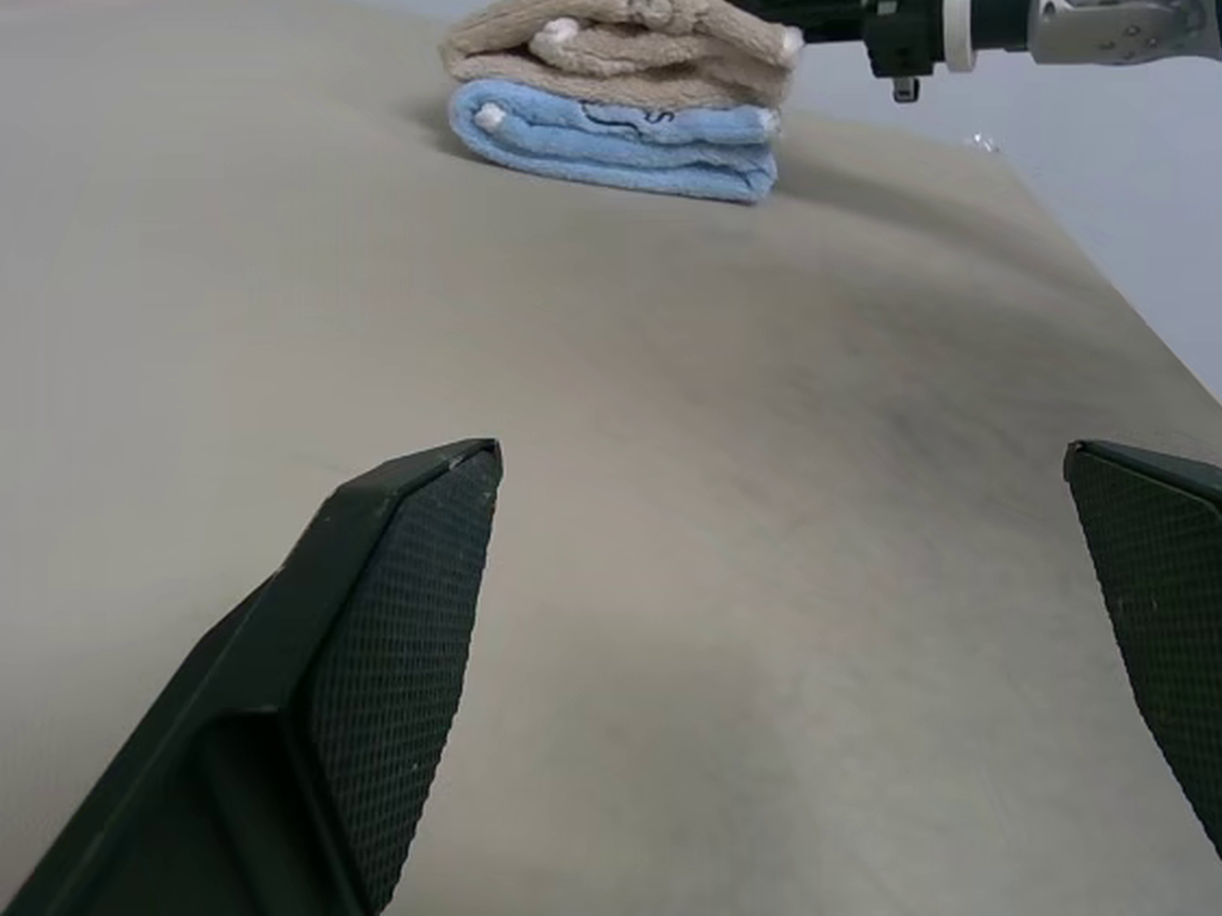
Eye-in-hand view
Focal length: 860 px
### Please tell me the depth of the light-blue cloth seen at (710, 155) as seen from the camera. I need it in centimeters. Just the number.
37.6

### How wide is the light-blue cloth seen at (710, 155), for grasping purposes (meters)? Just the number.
0.034

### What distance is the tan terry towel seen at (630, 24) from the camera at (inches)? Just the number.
14.4

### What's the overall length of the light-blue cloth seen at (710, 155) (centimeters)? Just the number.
14.1

